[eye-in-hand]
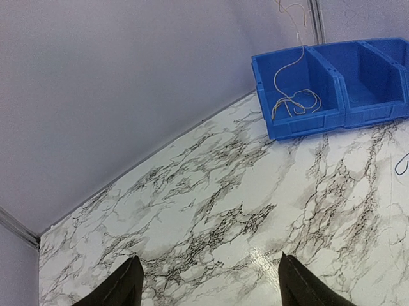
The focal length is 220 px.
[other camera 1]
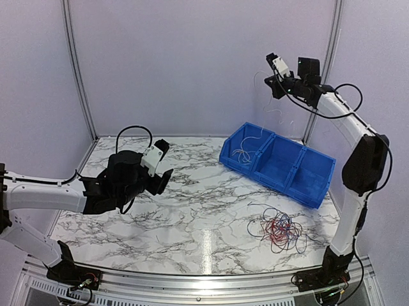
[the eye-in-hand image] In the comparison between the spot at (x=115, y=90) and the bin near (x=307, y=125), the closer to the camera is the bin near (x=307, y=125).
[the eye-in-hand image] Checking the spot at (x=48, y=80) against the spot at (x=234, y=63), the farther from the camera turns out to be the spot at (x=234, y=63).
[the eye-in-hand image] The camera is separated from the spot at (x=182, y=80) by 52.3 centimeters.
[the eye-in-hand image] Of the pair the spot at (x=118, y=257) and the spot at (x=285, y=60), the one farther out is the spot at (x=285, y=60).
